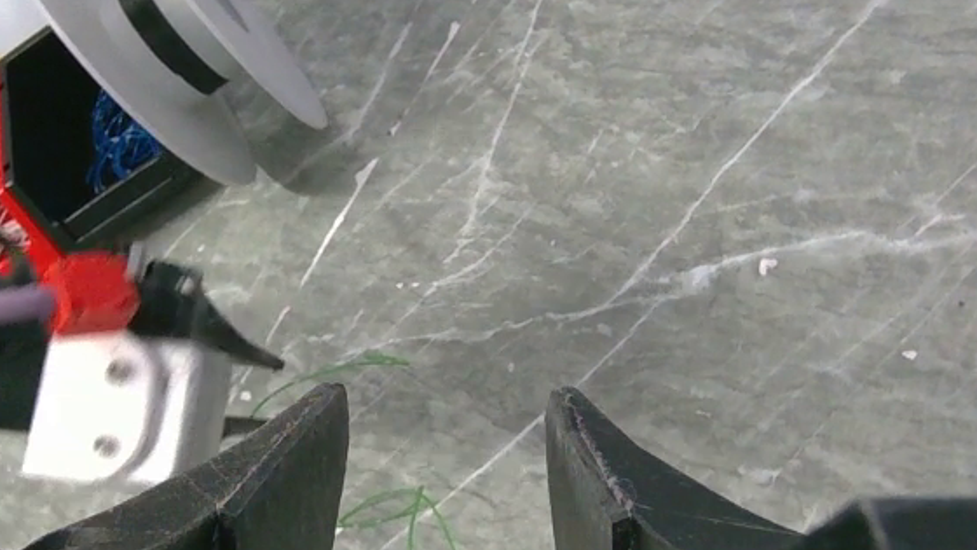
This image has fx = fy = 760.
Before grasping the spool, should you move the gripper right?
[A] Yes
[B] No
[B]
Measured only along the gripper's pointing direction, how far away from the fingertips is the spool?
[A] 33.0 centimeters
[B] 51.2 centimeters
[A]
